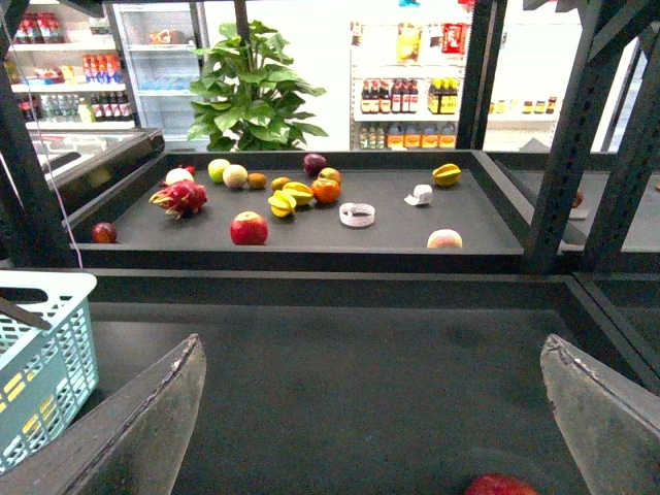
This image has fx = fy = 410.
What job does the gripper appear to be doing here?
It seems to be picking items from a shop display, though nothing is clearly held yet.
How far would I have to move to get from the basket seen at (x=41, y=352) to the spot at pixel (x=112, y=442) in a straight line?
around 55.7 centimetres
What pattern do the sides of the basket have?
Its sides have a grid of small openings.
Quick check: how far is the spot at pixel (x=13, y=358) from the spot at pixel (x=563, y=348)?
around 54.7 centimetres
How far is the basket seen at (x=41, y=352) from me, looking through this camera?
around 50.7 centimetres
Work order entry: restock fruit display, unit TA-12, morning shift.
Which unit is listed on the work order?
Unit TA-12
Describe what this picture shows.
A gripper's view of a store with fruit spread on a dark display stand, a pale basket at the left, and a leafy plant and shelves of bottles behind.
